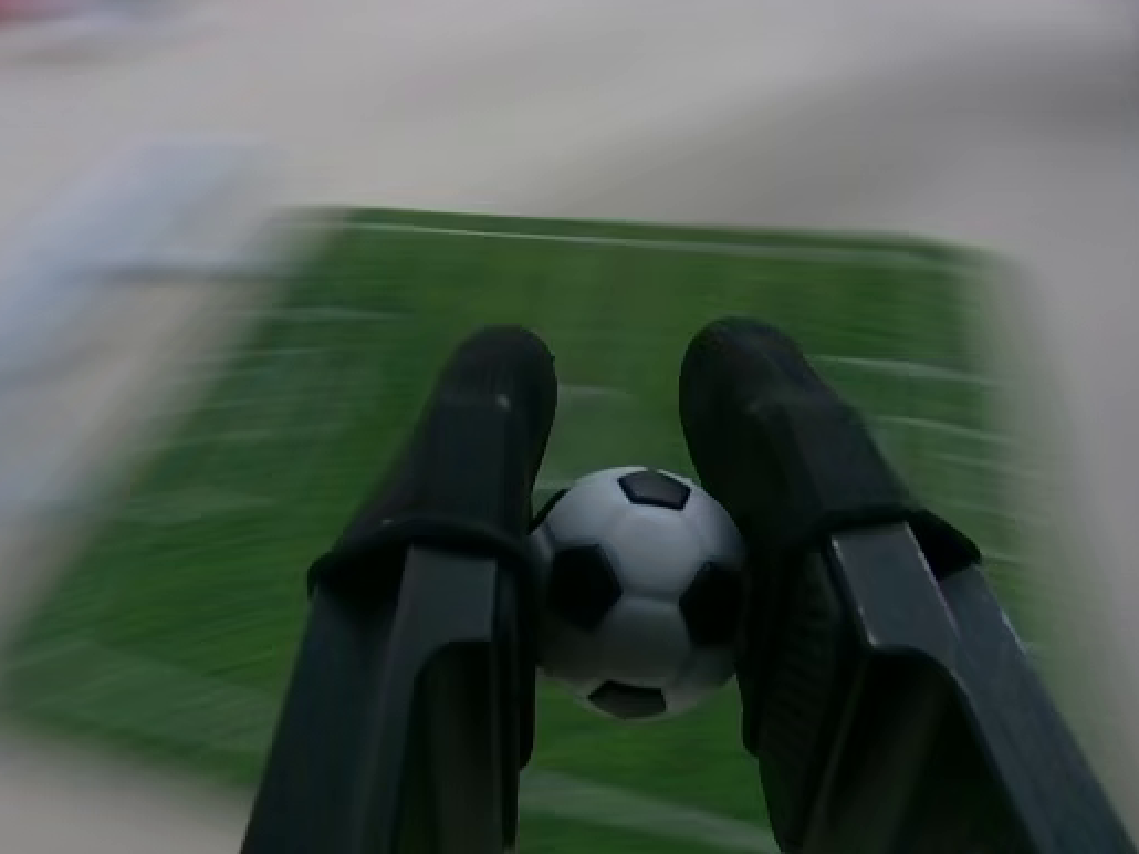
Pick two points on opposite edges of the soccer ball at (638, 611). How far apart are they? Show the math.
Real span: about 2.2 cm
Opposite edges: (638, 467), (638, 717)
Span in pixels = 717 - 467 = 250 px
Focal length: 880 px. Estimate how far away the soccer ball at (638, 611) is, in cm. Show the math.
Depth = focal length * real span / span in pixels = 880 * 2.2 / 250 = 7.7 cm
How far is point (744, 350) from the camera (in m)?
0.090
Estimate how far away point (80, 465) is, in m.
0.239
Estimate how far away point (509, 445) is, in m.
0.074
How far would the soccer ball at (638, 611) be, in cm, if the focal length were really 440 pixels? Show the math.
Depth = focal length * real span / span in pixels = 440 * 2.2 / 250 = 3.9 cm
